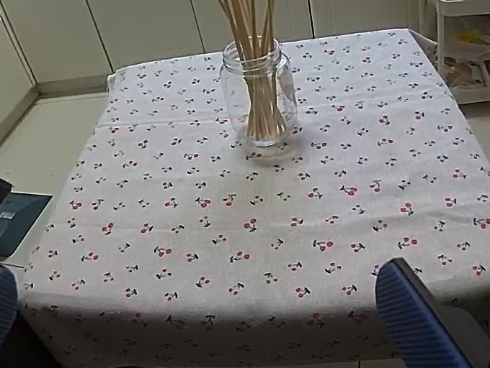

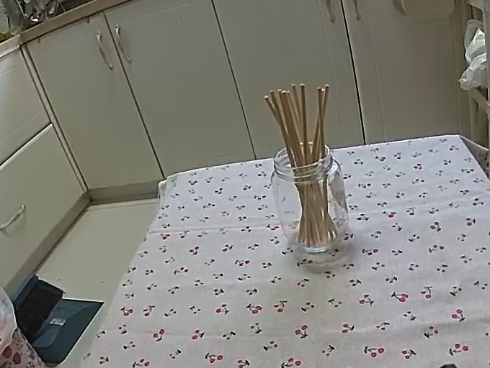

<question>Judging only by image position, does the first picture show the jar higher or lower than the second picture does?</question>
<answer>Higher</answer>
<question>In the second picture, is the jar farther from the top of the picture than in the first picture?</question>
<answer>Yes</answer>
